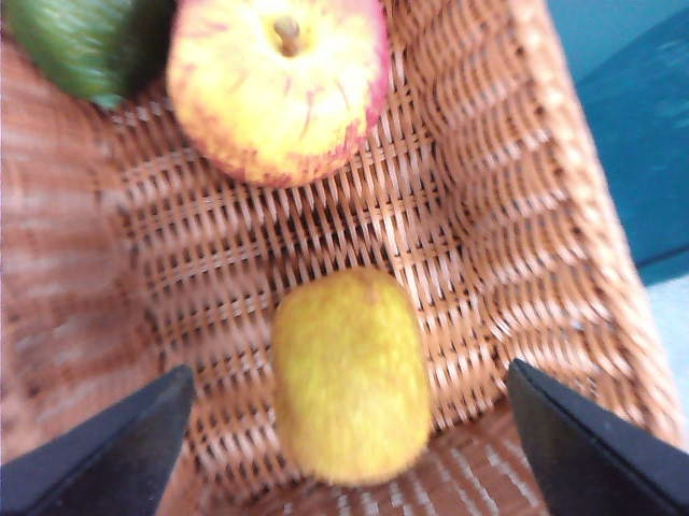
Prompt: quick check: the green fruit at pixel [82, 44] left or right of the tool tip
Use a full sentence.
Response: To center on the green fruit at pixel [82, 44], the arm must translate left.

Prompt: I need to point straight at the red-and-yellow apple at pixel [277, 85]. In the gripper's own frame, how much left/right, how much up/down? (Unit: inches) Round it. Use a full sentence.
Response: The alignment correction needed for the red-and-yellow apple at pixel [277, 85] in the gripper's frame is 1 in left and 3 in up.

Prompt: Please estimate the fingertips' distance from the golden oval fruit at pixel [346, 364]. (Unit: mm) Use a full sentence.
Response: The gap between the jaw tips and the golden oval fruit at pixel [346, 364] is about 27 mm.

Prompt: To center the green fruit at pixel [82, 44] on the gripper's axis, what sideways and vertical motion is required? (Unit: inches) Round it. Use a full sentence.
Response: To center the green fruit at pixel [82, 44] on the tool axis, the gripper moves 3 in left and 3 in up.

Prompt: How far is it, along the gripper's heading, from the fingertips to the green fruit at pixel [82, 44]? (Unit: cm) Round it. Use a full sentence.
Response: The green fruit at pixel [82, 44] lies ahead of the gripper tips, along the gripper axis, by 7 cm.

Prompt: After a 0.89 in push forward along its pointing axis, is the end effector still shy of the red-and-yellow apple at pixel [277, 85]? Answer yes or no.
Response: yes

